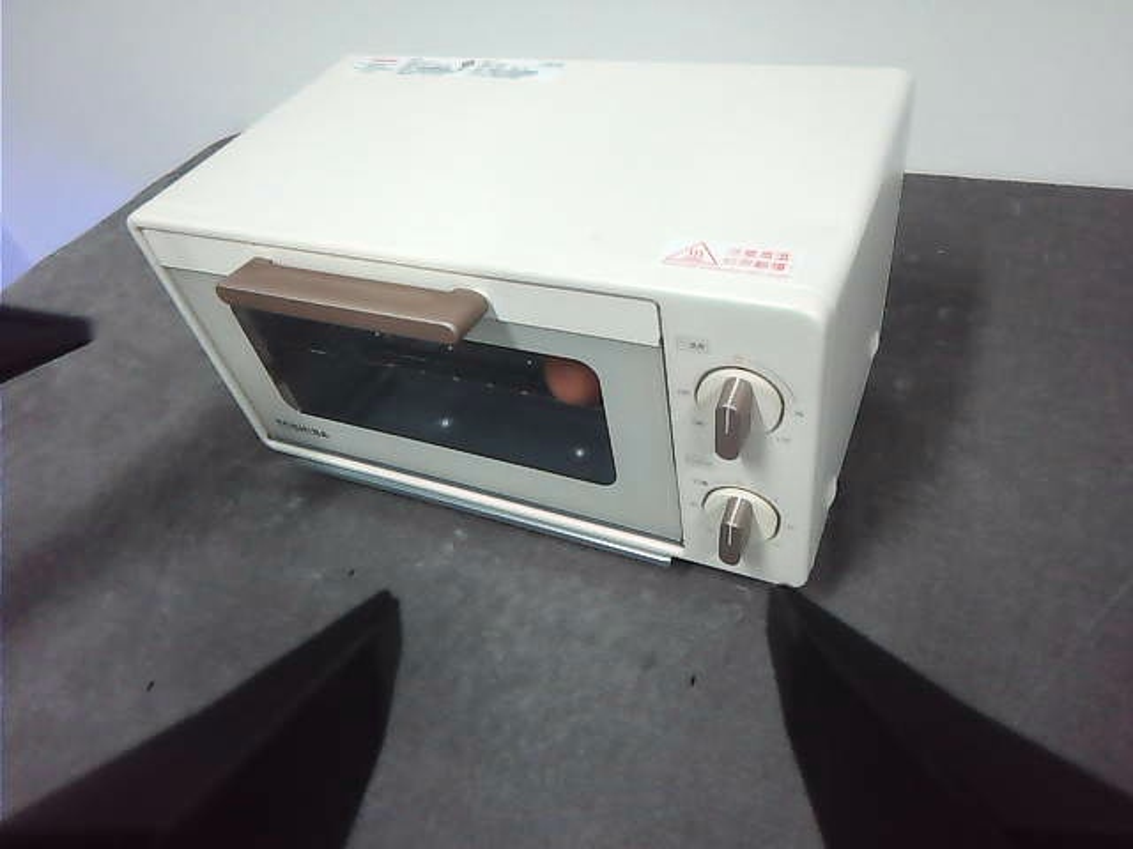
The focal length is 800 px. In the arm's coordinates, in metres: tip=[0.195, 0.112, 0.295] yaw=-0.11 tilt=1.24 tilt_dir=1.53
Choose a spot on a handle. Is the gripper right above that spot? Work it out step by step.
Handle: at (367, 305)
Going straight down, the gripper lands: below the image
Offset right in the image: about -0.107 m
Offset up in the image: about 0.222 m
Image right, in the arm's axes = (cos(yaw), sin(yaw)) = (cos(-0.11), sin(-0.11)) = (0.994, -0.110)
Image up, in the arm's axes = (-sin(yaw), cos(yaw)) = (0.110, 0.994)
Move = offset right * image right + offset up * image up = -0.107 * (0.994, -0.110) + 0.222 * (0.110, 0.994) = (-0.082, 0.232) m
Target = tip + move = (0.195, 0.112) + (-0.082, 0.232) = (0.113, 0.344) m
Length of the move = sqrt((-0.082)^2 + 0.232^2) = 0.246 m
Lined up (within 0.02 m)? 0.246 >= 0.02, so no
